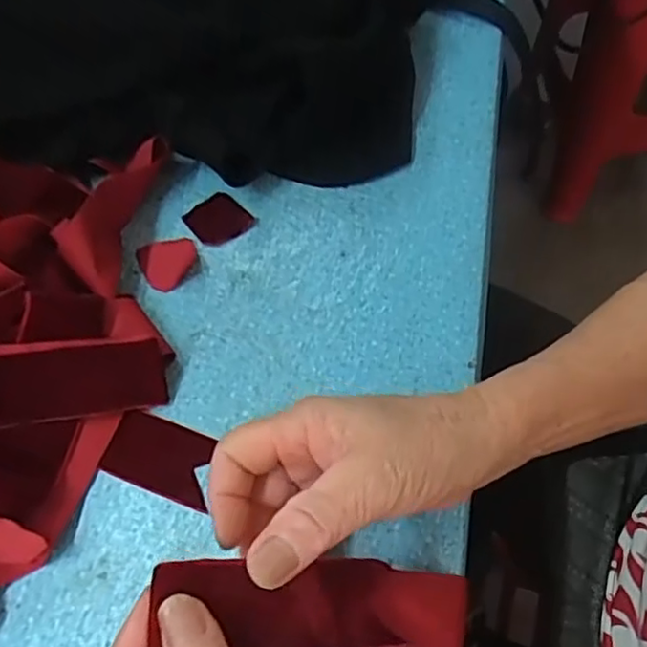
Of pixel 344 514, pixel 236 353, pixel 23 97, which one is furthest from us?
pixel 23 97

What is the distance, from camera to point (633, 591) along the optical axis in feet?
1.128

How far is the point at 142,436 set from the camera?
36.6cm

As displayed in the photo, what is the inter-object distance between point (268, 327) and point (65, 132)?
0.175 m

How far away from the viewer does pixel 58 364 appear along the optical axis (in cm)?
35.8

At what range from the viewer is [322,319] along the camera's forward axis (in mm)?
385

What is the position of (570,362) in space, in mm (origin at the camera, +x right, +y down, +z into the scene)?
(116, 19, 283)

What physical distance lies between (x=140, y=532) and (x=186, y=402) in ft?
0.238

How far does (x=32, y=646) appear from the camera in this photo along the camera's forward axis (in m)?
0.327

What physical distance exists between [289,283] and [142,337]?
8.8 centimetres

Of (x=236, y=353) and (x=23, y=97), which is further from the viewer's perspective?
(x=23, y=97)

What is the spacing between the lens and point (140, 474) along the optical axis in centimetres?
35.7

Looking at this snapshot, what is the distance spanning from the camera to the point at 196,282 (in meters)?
0.410

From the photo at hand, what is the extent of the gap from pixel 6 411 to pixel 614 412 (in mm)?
307

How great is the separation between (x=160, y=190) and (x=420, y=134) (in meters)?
0.173

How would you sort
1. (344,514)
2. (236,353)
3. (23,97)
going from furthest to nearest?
(23,97), (236,353), (344,514)

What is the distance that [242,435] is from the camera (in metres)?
0.277

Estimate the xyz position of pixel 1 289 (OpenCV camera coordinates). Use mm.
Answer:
(-156, -14, 358)

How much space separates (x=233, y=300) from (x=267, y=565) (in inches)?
7.81

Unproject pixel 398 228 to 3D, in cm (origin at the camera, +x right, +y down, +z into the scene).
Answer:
(5.0, -5.6, 40.5)

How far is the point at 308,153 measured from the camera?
415 millimetres

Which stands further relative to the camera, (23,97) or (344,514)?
(23,97)
